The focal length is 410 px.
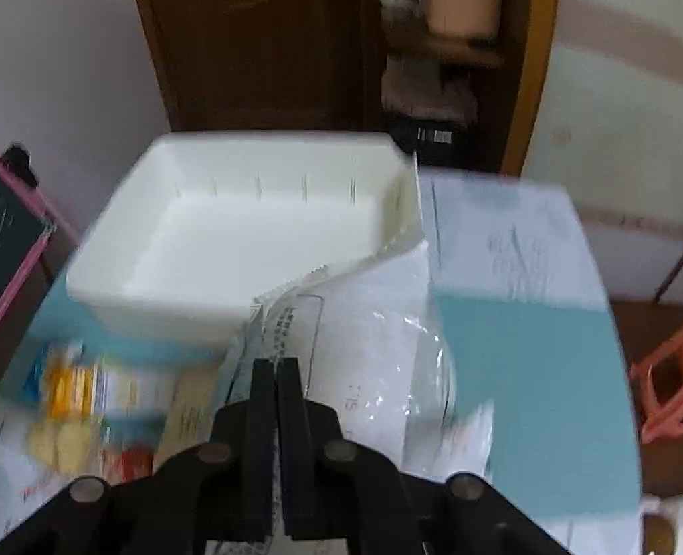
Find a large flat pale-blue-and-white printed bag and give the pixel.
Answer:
(359,338)

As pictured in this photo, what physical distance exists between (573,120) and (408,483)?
0.983 meters

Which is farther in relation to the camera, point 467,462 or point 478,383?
point 478,383

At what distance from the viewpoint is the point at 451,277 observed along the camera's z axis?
1.417ft

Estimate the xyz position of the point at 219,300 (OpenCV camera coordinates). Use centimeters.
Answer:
(-12.6, 2.4, 40.9)

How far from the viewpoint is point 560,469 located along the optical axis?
296 mm

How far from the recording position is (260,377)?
0.109 meters

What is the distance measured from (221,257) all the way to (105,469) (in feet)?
0.868

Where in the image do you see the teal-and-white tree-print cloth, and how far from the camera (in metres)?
(526,338), 0.383 metres

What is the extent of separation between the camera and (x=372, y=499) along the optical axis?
67mm

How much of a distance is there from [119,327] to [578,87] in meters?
0.965

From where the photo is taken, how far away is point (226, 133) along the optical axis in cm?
167.0

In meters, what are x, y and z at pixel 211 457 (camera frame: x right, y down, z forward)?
(-0.025, 0.037, 0.075)

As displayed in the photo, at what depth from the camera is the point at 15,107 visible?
0.768 m

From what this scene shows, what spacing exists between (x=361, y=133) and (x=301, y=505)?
65.66 inches

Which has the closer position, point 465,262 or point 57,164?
point 465,262

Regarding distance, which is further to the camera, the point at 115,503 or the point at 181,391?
the point at 181,391

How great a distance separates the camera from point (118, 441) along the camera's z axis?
0.302 m

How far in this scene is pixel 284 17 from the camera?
4.114ft
